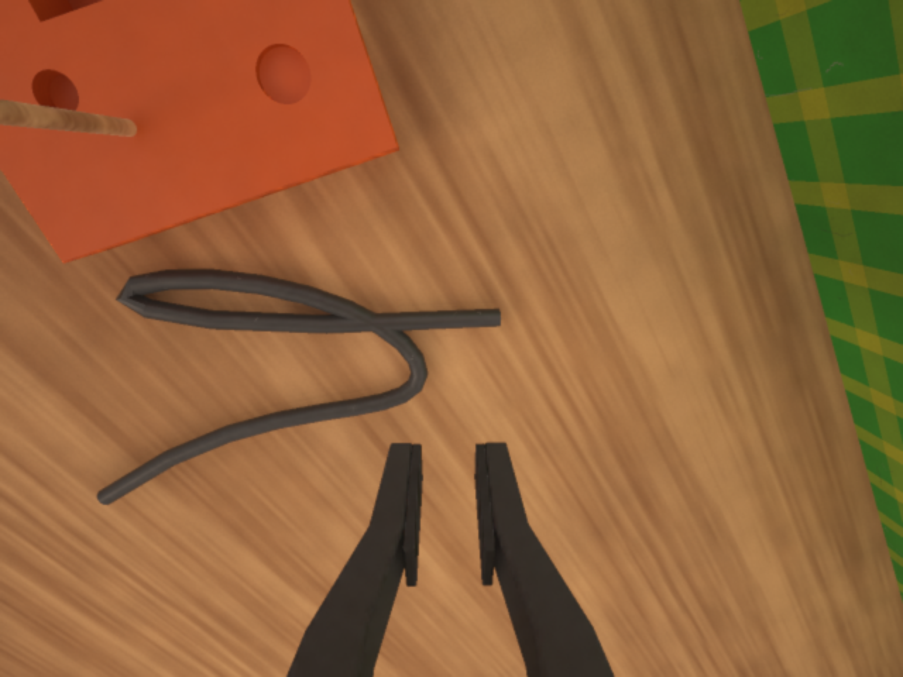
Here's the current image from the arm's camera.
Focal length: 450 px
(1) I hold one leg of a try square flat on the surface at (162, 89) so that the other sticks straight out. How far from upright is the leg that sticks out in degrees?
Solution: 0 deg
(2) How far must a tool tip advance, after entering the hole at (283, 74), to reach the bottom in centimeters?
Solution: 0.3 centimeters
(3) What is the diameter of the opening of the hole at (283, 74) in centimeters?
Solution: 1.3 centimeters
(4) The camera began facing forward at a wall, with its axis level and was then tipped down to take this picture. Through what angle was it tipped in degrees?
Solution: 68 deg
